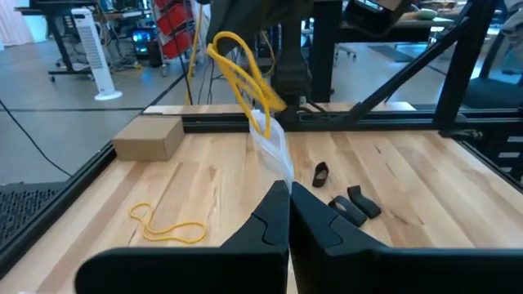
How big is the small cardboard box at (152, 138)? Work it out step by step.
Real size ≈ 13.3 cm
Edge pixels: (114, 137), (182, 140)
Size in the image = √((182 − 114)² + (140 − 137)²) = 68 px
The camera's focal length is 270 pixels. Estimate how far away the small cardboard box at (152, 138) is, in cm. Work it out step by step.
Depth = focal length × real size ÷ size in the image = 270 × 13.3 ÷ 68 = 52.8 cm
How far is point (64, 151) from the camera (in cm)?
208.5
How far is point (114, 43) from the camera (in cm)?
414.8
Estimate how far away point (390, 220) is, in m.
0.38
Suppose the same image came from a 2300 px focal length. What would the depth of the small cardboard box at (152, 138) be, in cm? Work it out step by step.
Depth = focal length × real size ÷ size in the image = 2300 × 13.3 ÷ 68 = 449.9 cm
